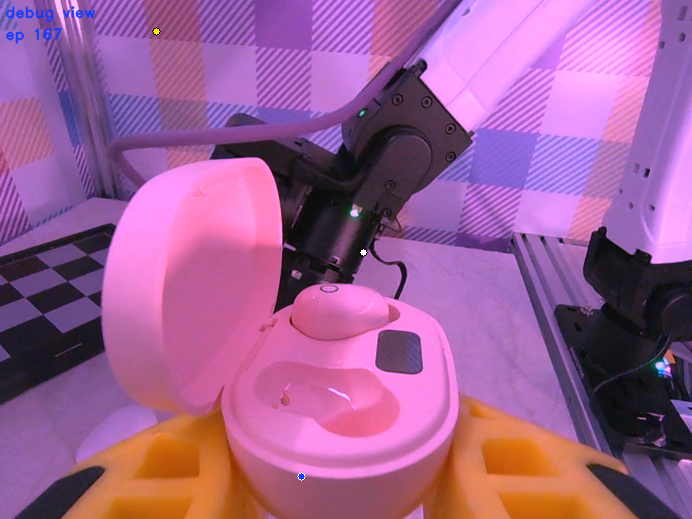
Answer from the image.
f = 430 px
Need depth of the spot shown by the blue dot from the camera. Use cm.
Approx. 5.5 cm.
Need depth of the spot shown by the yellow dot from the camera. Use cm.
Approx. 66.0 cm.
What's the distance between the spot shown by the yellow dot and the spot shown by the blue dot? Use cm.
Approx. 77.2 cm.
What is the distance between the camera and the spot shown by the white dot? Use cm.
Approx. 29.6 cm.
